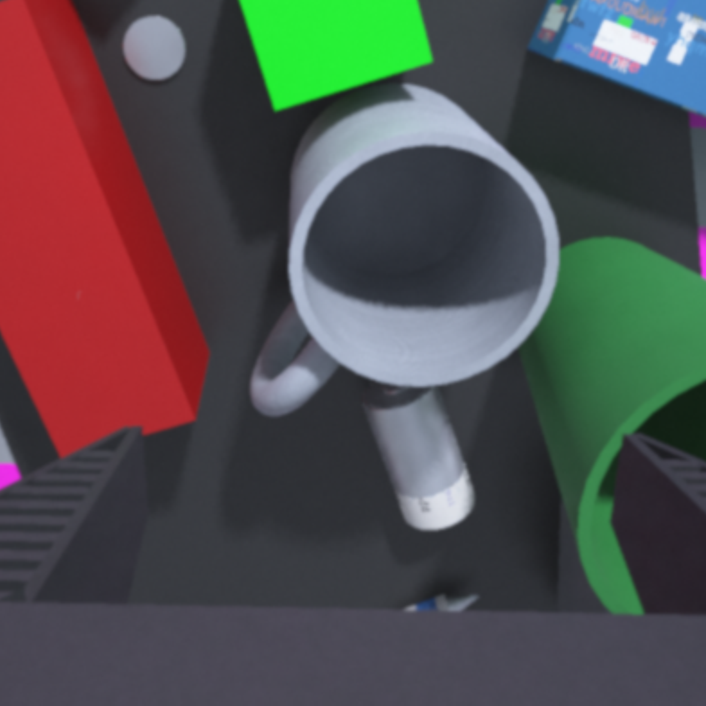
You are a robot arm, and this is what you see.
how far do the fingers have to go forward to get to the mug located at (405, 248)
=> Roughly 15.6 centimeters ahead of the tips.
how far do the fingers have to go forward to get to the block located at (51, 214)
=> Roughly 11.0 centimeters ahead of the tips.
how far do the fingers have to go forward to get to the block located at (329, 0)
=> Roughly 11.5 centimeters ahead of the tips.
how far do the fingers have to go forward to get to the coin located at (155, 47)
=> Roughly 15.5 centimeters ahead of the tips.
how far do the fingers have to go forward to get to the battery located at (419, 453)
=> Roughly 13.4 centimeters ahead of the tips.
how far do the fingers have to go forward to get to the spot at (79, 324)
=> Roughly 11.0 centimeters ahead of the tips.
